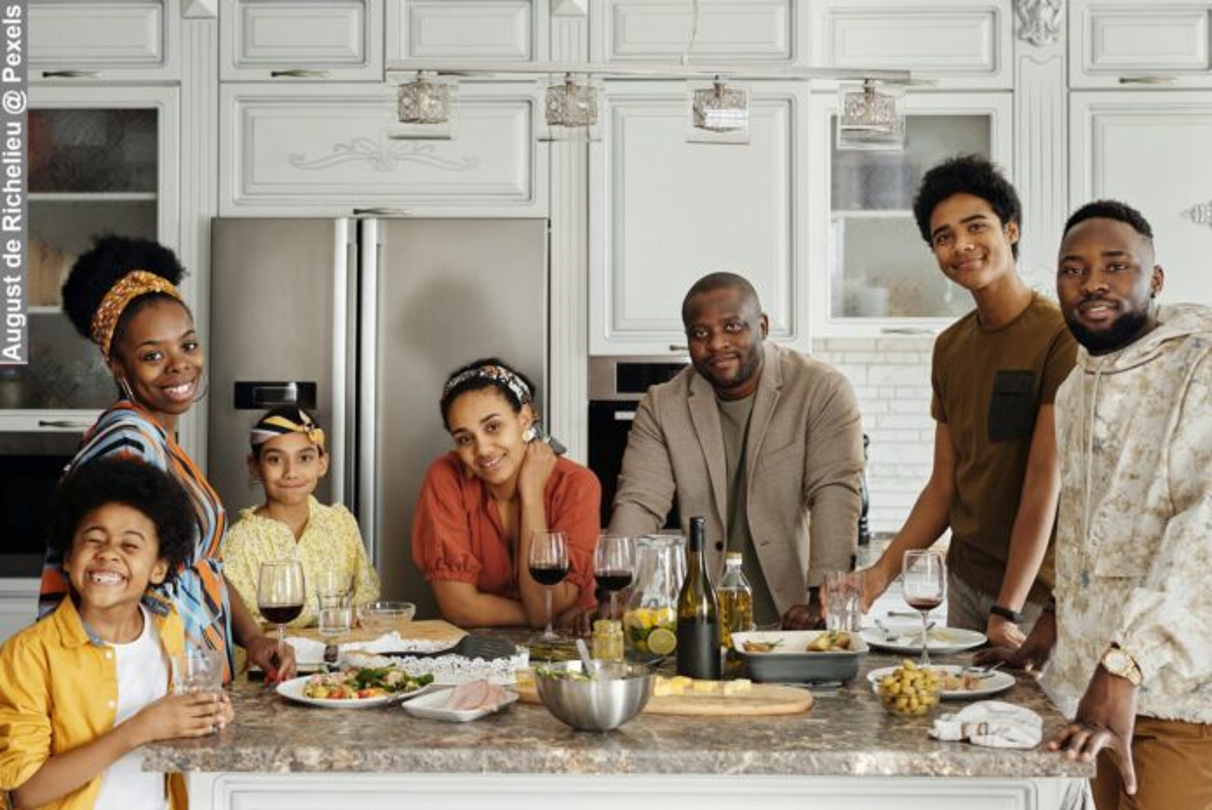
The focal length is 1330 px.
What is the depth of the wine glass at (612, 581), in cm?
231.8
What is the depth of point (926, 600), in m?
2.098
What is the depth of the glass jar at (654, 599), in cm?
227.5
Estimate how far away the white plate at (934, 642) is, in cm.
239.8
